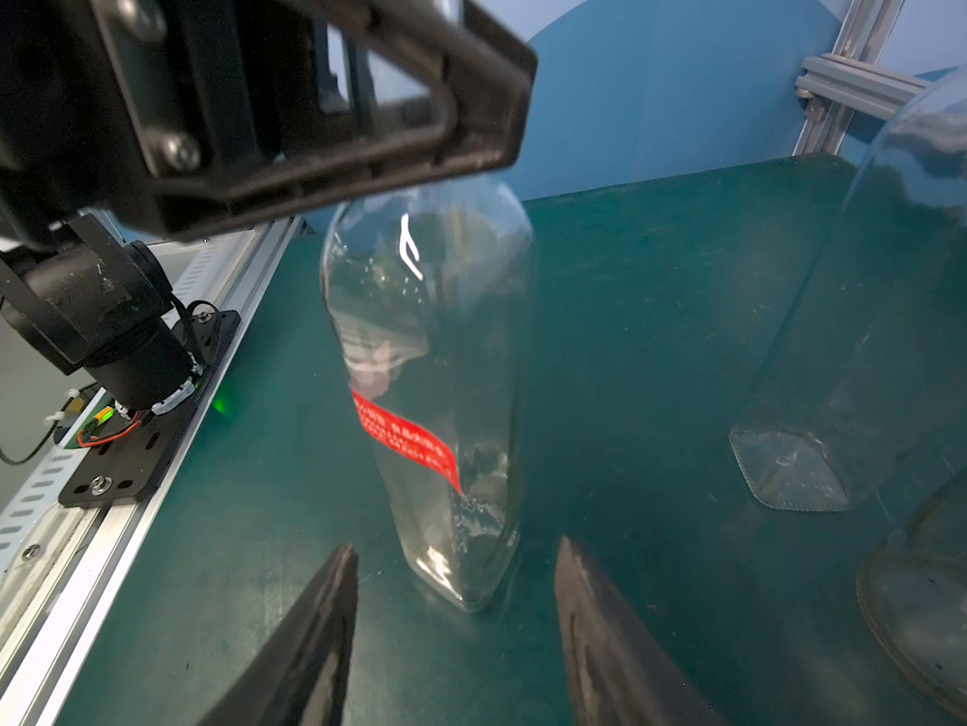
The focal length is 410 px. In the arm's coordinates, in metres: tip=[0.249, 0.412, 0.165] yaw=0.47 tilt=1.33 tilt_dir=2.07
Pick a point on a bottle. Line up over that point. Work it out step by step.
Bottle: at (414, 255)
Spot straight below the gripper: (484, 714)
Gap right in the picture ~ -0.004 m
Gap up in the picture ~ 0.050 m
Picture right, in the arm's axes = (cos(yaw), sin(yaw)) = (cos(0.47), sin(0.47)) = (0.892, 0.453)
Picture up, in the arm's axes = (-sin(yaw), cos(yaw)) = (-0.453, 0.892)
Move = gap right * picture right + gap up * picture up = -0.004 * (0.892, 0.453) + 0.050 * (-0.453, 0.892) = (-0.026, 0.043) m
New position = tip + move = (0.249, 0.412) + (-0.026, 0.043) = (0.223, 0.455) m
Length of the move = sqrt((-0.026)**2 + 0.043**2) = 0.050 m
Lined up before the move (within 0.02 m)? 0.050 >= 0.02, so no
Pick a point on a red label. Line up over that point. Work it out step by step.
Red label: at (414, 442)
Spot straight below the gripper: (484, 714)
Gap right in the picture ~ -0.013 m
Gap up in the picture ~ 0.041 m
Picture right, in the arm's axes = (cos(yaw), sin(yaw)) = (cos(0.47), sin(0.47)) = (0.892, 0.453)
Picture up, in the arm's axes = (-sin(yaw), cos(yaw)) = (-0.453, 0.892)
Move = gap right * picture right + gap up * picture up = -0.013 * (0.892, 0.453) + 0.041 * (-0.453, 0.892) = (-0.030, 0.031) m
New position = tip + move = (0.249, 0.412) + (-0.030, 0.031) = (0.219, 0.443) m
Length of the move = sqrt((-0.030)**2 + 0.031**2) = 0.043 m
Lined up before the move (within 0.02 m)? 0.043 >= 0.02, so no
